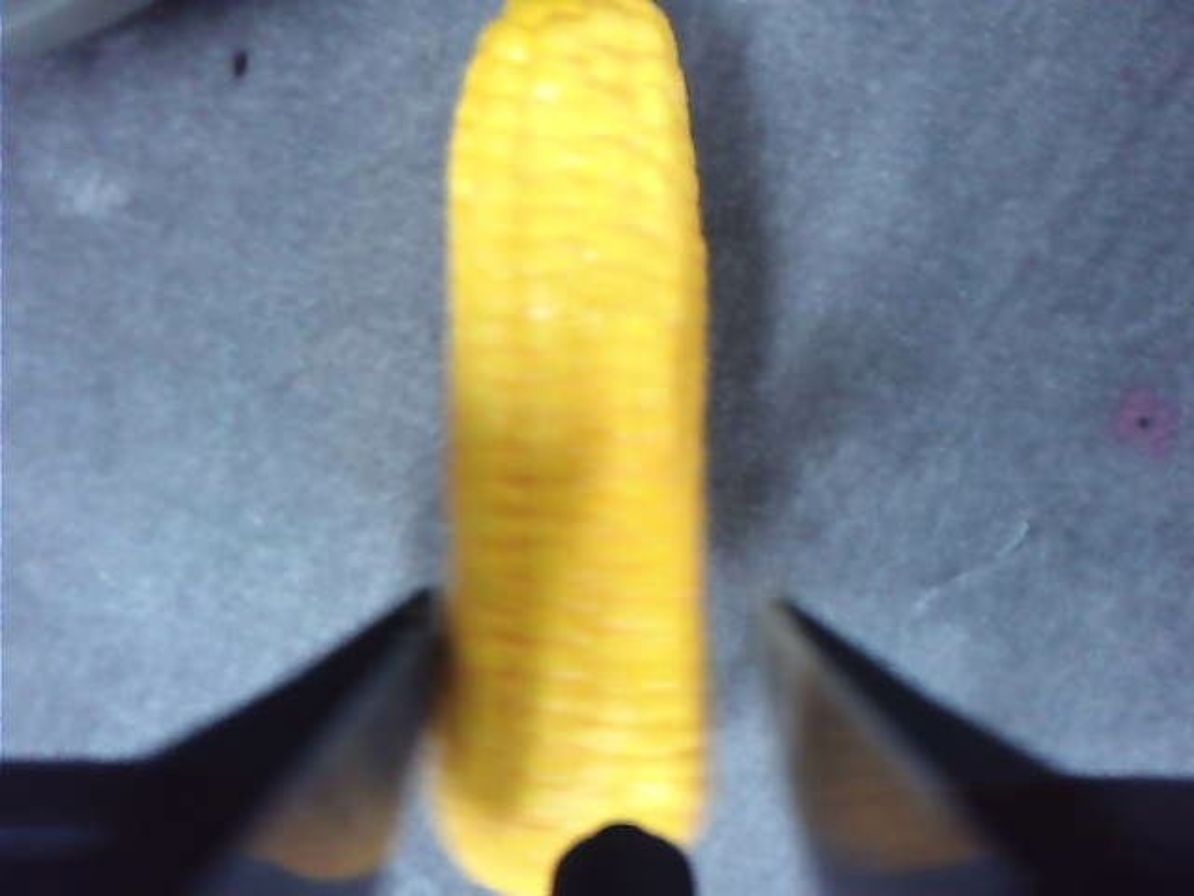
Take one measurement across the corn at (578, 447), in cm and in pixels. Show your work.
Actual span ≈ 3.4 cm
Edges: (452, 445), (704, 450)
Span in pixels = sqrt((704 - 452)^2 + (450 - 445)^2) = 252 px
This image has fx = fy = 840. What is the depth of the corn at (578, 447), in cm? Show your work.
Distance from the camera = focal length * actual span / span in pixels = 840 * 3.4 / 252 = 11.3 cm
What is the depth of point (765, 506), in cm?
14.6
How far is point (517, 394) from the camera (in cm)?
10.8
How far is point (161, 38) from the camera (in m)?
0.144
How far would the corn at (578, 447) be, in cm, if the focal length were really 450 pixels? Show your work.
Distance from the camera = focal length * actual span / span in pixels = 450 * 3.4 / 252 = 6.1 cm
